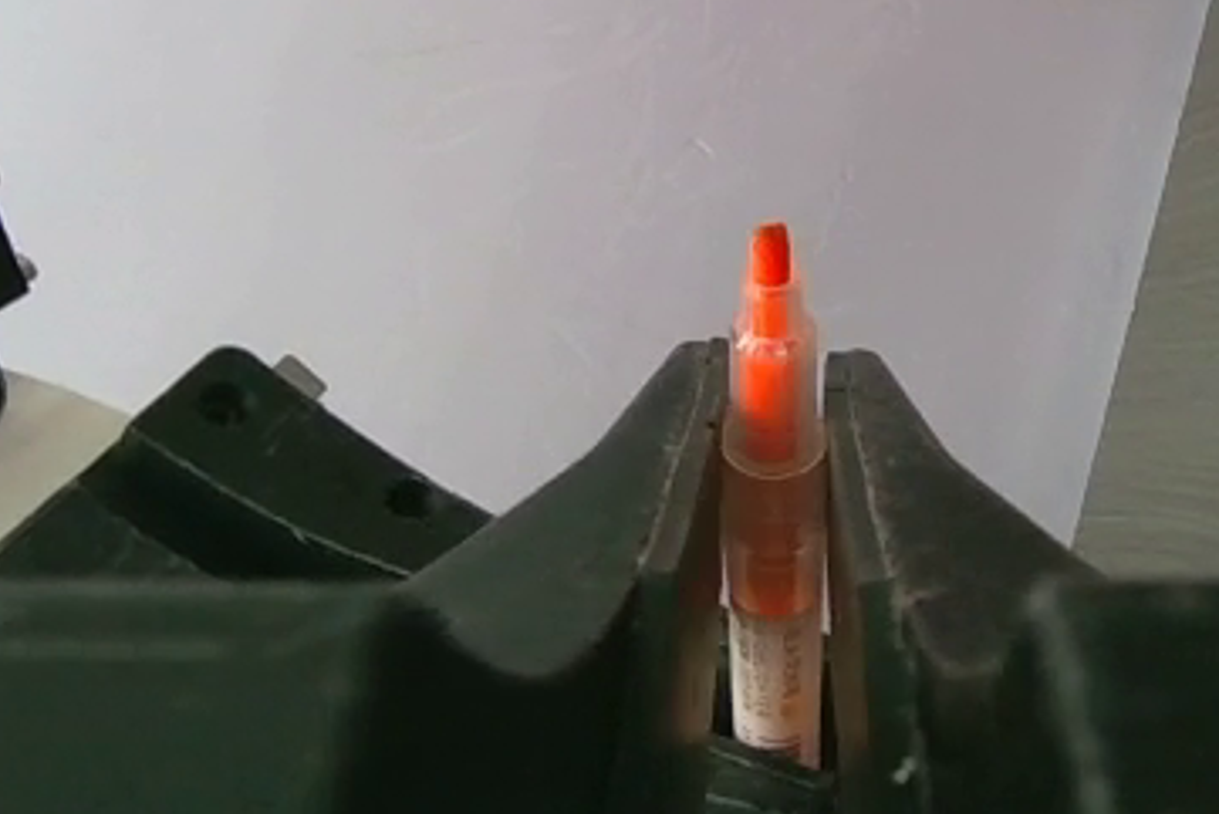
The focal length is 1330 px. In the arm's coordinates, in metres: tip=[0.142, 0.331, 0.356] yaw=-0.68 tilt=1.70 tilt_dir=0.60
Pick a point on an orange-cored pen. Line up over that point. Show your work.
Orange-cored pen: pixel (771, 420)
Spot straight below the gripper: right of the picture
Gap right in the picture: about 0.016 m, ignoring height (the point only appears left of the landing spot because of the viewpoint)
Gap up in the picture: about -0.027 m
Picture right, in the arm's axes = (cos(yaw), sin(yaw)) = (cos(-0.68), sin(-0.68)) = (0.778, -0.629)
Picture up, in the arm's axes = (-sin(yaw), cos(yaw)) = (0.629, 0.778)
Move = gap right * picture right + gap up * picture up = 0.016 * (0.778, -0.629) + (-0.027) * (0.629, 0.778) = (-0.005, -0.031) m
Target = tip + move = (0.142, 0.331) + (-0.005, -0.031) = (0.137, 0.300) m
Distance to move = sqrt((-0.005)^2 + (-0.031)^2) = 0.031 m
Lined up already (within 0.02 m)? 0.031 >= 0.02, so no
